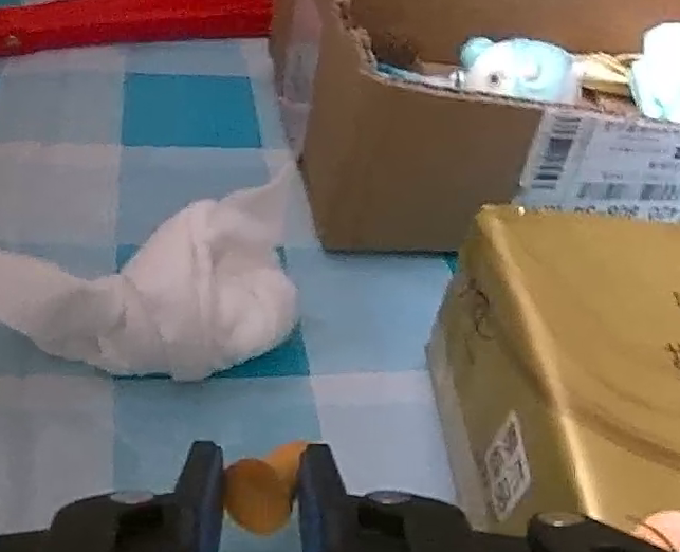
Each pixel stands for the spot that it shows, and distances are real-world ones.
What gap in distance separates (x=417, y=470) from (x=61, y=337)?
99 mm

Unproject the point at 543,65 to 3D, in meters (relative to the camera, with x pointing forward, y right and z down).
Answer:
(0.291, 0.080, -0.081)

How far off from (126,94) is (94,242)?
9.4cm

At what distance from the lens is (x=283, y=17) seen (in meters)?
0.307

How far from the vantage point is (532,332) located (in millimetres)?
165

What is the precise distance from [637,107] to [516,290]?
0.204 metres

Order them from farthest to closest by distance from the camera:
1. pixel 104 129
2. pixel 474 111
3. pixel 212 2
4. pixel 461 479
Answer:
pixel 212 2 → pixel 104 129 → pixel 474 111 → pixel 461 479

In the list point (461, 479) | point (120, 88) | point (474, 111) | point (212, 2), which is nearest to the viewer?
point (461, 479)

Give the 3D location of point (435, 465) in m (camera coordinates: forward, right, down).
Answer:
(0.206, 0.026, 0.050)

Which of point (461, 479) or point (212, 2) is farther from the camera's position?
point (212, 2)

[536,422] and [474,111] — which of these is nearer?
[536,422]

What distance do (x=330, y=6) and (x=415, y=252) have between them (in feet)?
0.284

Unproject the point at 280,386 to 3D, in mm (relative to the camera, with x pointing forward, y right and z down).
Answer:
(217, -16, 31)

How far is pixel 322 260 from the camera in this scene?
25.8cm

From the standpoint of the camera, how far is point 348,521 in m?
0.101

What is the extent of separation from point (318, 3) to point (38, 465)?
0.172 meters

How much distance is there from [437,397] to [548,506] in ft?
0.231

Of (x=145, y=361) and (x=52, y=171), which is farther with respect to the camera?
(x=52, y=171)

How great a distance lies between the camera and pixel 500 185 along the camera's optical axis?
24.7 cm

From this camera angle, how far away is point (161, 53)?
1.119 feet

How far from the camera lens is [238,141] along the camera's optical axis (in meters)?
0.301

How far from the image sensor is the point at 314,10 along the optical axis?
26.4 cm

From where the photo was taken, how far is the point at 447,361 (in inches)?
8.22
